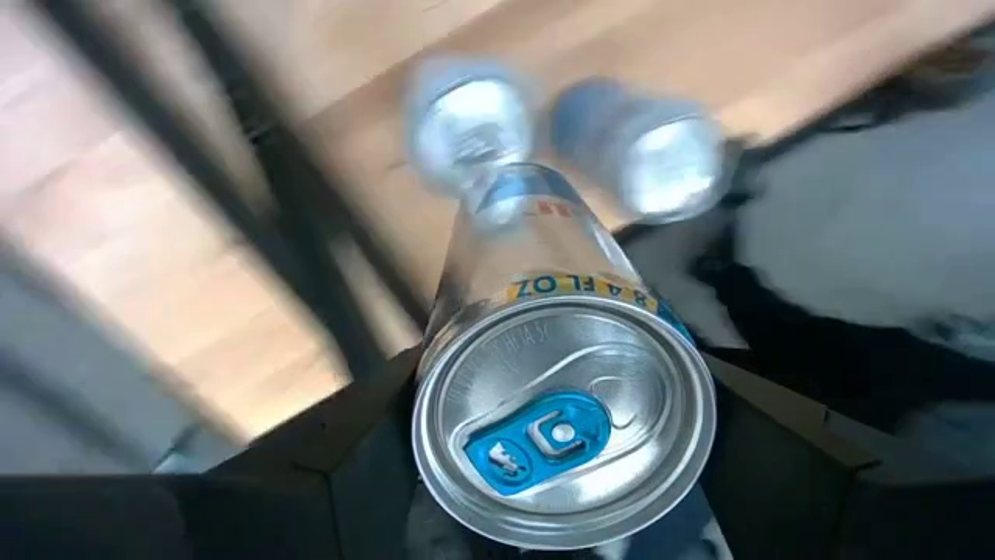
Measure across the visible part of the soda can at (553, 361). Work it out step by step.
True size: about 5.0 cm
Edge pixels: (418, 469), (646, 289)
Size in the image = sqrt((646 - 418)^2 + (469 - 289)^2) = 290 px
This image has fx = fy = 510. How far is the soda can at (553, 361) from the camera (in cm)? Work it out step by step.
Distance from the camera = focal length * true size / size in the image = 510 * 5.0 / 290 = 8.8 cm
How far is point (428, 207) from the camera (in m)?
0.360
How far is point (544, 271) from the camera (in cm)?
8.3
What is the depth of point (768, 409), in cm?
7.4
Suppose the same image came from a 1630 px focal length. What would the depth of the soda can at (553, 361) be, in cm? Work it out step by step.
Distance from the camera = focal length * true size / size in the image = 1630 * 5.0 / 290 = 28.1 cm
